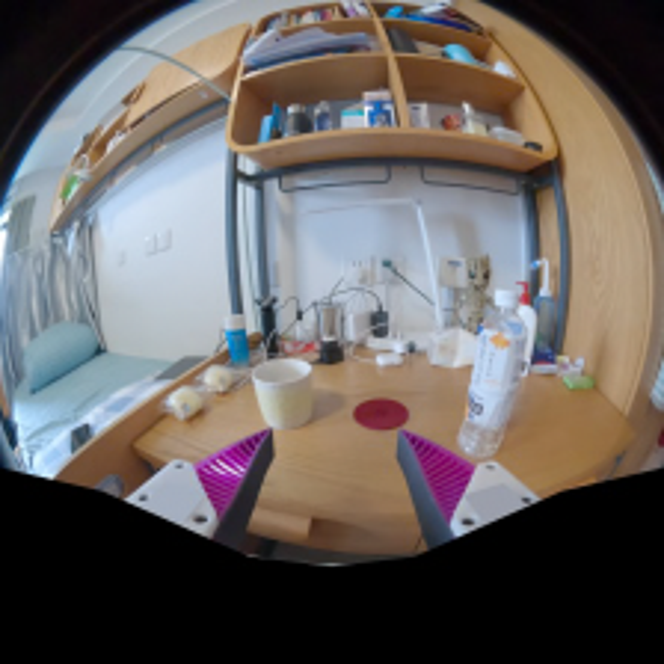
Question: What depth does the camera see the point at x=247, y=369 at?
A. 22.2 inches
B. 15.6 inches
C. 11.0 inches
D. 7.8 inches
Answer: A. 22.2 inches

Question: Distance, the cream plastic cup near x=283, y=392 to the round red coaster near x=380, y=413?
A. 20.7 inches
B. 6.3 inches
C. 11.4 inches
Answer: B. 6.3 inches

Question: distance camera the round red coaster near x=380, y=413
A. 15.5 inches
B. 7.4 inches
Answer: A. 15.5 inches

